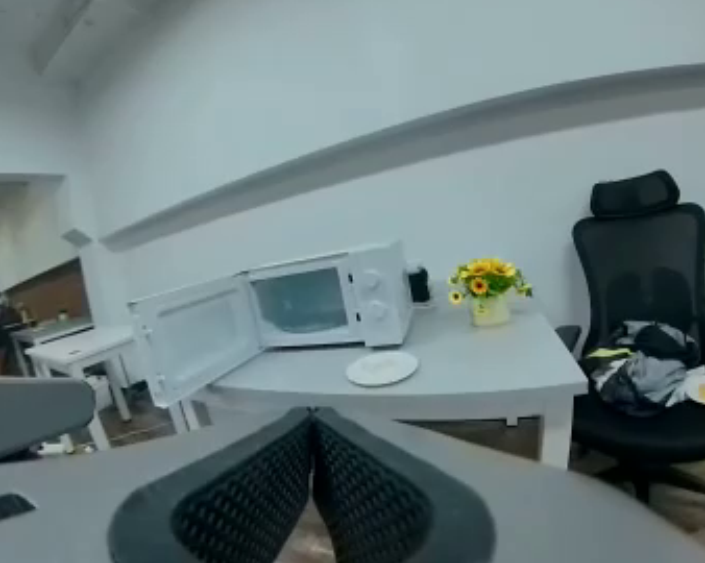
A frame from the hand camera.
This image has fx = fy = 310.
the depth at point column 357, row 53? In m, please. The depth is 1.25 metres.
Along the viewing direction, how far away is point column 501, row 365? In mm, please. Roughly 585 millimetres.
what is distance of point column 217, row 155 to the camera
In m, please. It's about 1.62 metres away.
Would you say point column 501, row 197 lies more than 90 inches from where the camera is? No
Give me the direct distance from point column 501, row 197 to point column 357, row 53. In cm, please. approx 94 centimetres
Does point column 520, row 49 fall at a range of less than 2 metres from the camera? Yes
